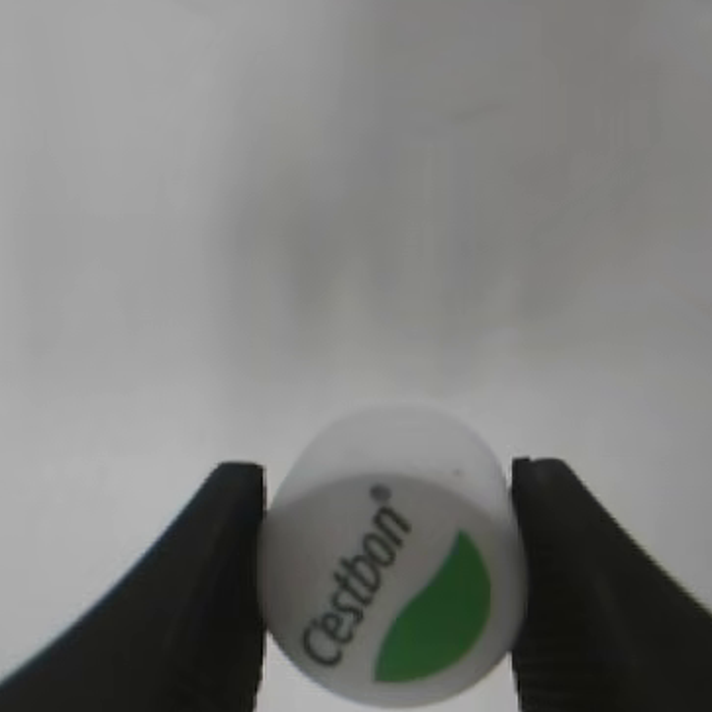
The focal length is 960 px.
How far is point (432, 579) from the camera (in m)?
0.100
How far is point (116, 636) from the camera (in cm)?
8.1
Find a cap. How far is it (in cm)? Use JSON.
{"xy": [393, 583], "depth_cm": 10.0}
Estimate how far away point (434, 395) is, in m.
0.151
